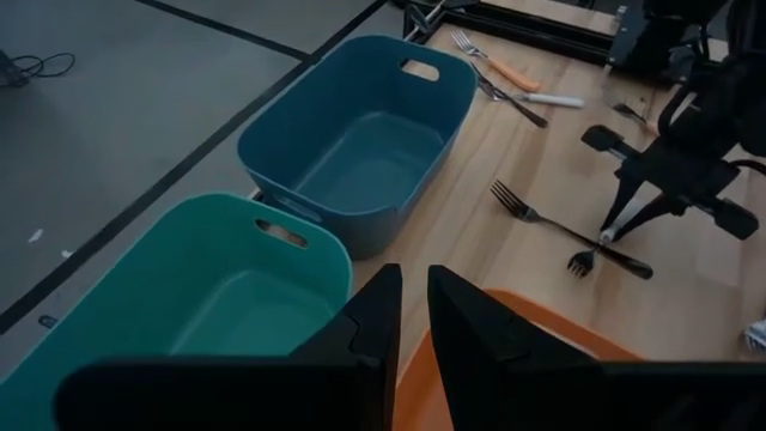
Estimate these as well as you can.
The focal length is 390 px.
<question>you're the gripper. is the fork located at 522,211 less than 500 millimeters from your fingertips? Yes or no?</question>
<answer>Yes.</answer>
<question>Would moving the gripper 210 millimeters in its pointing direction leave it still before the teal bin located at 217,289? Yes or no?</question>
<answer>Yes.</answer>
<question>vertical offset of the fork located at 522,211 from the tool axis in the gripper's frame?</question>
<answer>Down by 0.101 meters.</answer>
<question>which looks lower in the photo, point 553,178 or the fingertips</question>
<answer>The fingertips.</answer>
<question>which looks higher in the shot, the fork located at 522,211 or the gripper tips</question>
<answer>The fork located at 522,211.</answer>
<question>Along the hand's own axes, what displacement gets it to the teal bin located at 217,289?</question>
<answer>Left by 0.194 meters, then down by 0.158 meters, then forward by 0.270 meters.</answer>
